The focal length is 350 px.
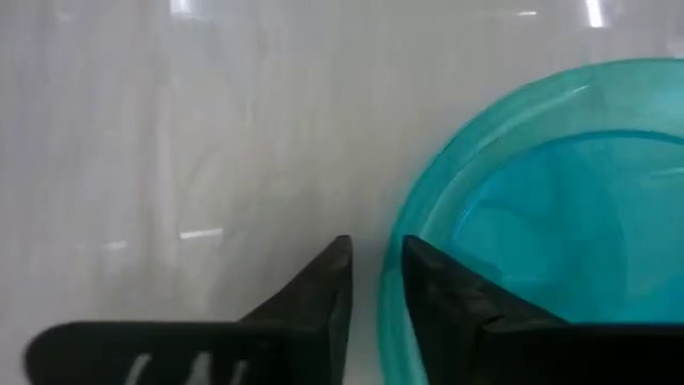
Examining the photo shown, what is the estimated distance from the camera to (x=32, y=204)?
0.097m

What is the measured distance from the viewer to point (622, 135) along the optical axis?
128 millimetres

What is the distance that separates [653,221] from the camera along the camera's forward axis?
0.128 meters

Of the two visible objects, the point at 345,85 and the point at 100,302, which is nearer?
the point at 100,302

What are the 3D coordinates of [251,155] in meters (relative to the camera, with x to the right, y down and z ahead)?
(-0.030, -0.013, 0.112)

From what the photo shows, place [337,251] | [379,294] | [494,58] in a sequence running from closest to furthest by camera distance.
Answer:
[337,251], [379,294], [494,58]

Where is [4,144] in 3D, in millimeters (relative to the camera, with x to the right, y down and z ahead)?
(-97, -14, 97)

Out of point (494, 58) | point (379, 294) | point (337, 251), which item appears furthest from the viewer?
point (494, 58)

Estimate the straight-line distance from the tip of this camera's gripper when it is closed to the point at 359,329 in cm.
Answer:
2.5

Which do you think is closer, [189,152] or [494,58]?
[189,152]

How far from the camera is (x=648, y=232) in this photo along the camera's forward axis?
127 millimetres

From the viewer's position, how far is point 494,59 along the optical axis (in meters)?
0.137

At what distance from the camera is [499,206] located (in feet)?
0.393

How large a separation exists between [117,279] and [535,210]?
0.137 m

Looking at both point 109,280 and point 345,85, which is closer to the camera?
point 109,280

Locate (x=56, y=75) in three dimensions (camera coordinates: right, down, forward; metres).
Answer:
(-0.086, -0.036, 0.102)

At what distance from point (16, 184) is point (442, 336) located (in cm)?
12.1

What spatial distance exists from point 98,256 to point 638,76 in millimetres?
201

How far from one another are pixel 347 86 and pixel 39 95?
0.094 metres

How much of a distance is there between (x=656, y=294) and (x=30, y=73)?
219mm

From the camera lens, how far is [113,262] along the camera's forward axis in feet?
0.330

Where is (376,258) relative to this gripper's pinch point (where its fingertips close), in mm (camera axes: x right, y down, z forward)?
(1, 2, 6)

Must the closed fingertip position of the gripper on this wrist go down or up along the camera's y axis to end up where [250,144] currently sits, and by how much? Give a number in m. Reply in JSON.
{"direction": "up", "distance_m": 0.035}

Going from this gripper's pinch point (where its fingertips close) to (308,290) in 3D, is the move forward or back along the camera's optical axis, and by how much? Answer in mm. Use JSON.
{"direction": "back", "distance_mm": 40}

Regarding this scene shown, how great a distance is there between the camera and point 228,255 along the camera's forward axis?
4.24 inches

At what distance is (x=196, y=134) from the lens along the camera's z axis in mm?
109
